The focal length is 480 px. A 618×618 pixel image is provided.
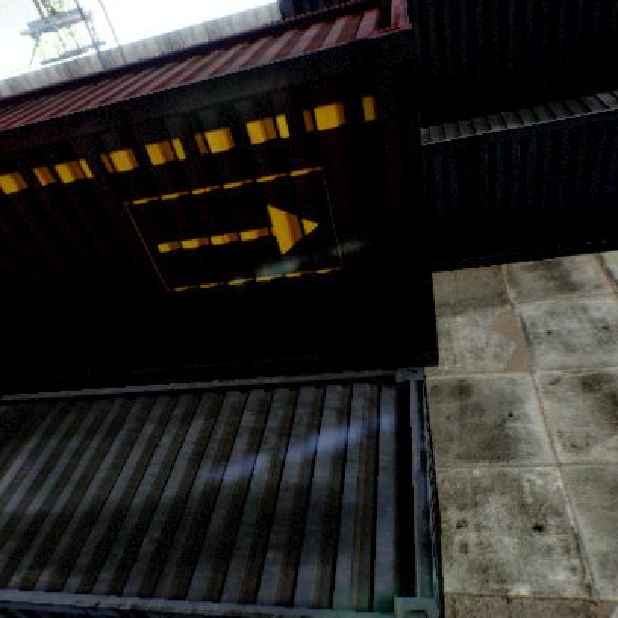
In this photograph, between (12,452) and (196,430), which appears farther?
(12,452)

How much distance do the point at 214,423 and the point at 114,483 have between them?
3.84ft

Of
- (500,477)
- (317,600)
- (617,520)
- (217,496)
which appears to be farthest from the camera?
(500,477)

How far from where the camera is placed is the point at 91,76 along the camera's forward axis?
620 cm

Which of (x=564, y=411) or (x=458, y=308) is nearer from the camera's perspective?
(x=564, y=411)

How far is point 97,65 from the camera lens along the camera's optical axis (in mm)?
48210

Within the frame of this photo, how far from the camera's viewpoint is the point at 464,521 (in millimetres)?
6612

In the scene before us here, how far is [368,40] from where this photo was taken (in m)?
3.37

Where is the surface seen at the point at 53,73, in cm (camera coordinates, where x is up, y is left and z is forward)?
(2295, 2522, 4918)

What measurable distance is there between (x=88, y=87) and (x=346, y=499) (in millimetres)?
5726

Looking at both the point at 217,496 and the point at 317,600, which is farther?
the point at 217,496

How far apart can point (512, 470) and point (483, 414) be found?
114cm

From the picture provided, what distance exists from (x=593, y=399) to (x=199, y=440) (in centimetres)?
636

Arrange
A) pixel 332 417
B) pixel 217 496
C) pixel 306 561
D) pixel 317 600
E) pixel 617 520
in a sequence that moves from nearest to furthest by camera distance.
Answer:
1. pixel 317 600
2. pixel 306 561
3. pixel 217 496
4. pixel 332 417
5. pixel 617 520

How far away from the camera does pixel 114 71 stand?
6.13 meters

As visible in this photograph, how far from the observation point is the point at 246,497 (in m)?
4.34

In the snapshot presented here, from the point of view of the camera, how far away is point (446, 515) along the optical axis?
6.74 meters

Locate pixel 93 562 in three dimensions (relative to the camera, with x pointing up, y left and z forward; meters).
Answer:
(-2.28, 1.93, 4.14)

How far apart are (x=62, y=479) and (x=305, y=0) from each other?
979 centimetres

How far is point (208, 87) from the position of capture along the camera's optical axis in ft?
12.2

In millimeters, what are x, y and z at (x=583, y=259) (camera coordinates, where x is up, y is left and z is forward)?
(1019, -5991, 10791)

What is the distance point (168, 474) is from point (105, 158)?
3029 mm

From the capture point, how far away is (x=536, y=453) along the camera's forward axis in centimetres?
723
